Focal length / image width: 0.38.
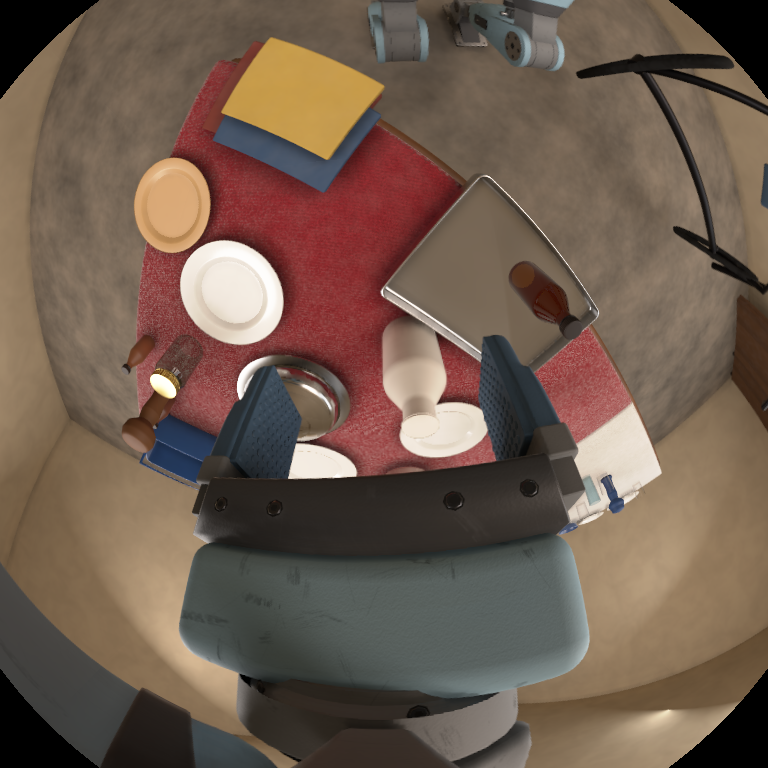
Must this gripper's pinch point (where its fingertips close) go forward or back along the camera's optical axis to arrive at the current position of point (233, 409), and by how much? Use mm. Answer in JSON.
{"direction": "back", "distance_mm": 27}

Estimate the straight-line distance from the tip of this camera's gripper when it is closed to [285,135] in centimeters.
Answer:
36.6

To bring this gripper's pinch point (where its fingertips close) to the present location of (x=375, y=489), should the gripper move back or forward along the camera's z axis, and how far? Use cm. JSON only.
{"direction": "back", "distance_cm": 6.7}

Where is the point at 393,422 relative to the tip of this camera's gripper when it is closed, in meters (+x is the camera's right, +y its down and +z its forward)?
(0.026, 0.100, 0.605)

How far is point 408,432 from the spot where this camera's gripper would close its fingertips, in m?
0.285

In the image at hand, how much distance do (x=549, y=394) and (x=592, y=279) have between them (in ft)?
3.358

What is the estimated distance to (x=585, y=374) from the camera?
0.628 metres

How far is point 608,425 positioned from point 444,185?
0.940 meters

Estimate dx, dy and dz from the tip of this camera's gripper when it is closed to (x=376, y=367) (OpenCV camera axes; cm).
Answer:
(-1.5, -3.4, 47.7)

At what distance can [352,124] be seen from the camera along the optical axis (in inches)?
10.10

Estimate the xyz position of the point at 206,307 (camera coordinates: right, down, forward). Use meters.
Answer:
(-0.351, -0.151, 0.482)

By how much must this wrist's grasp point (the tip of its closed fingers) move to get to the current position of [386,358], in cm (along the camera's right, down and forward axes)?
(0.5, -4.1, 33.6)

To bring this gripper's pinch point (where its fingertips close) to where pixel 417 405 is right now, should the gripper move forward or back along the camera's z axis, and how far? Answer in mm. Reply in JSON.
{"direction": "forward", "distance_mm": 263}

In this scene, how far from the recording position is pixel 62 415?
6.055ft

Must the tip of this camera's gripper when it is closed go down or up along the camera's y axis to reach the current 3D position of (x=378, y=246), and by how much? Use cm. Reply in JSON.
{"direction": "up", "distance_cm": 22.2}

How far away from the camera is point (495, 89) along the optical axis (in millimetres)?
626

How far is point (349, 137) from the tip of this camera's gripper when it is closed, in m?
0.358

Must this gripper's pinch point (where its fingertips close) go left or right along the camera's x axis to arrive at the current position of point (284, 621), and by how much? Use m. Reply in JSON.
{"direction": "left", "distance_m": 0.019}

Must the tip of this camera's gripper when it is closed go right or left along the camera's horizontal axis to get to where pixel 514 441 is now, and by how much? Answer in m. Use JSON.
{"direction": "right", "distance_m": 0.044}

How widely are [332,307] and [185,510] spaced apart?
3452mm
